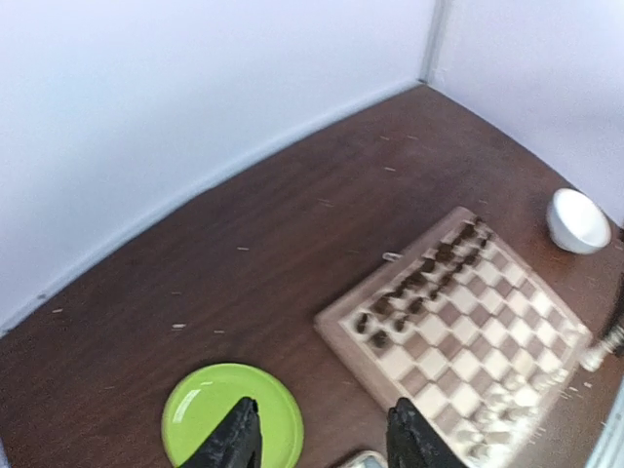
Query: closer to camera: the spot at pixel (487, 183) or the spot at pixel (243, 369)?
Result: the spot at pixel (243, 369)
Query: What's the camera's distance to the spot at pixel (94, 445) (millimeters)?
Result: ~285 mm
Query: Is the spot at pixel (558, 99) or is the spot at pixel (156, 410) the farther one from the camera?
Result: the spot at pixel (558, 99)
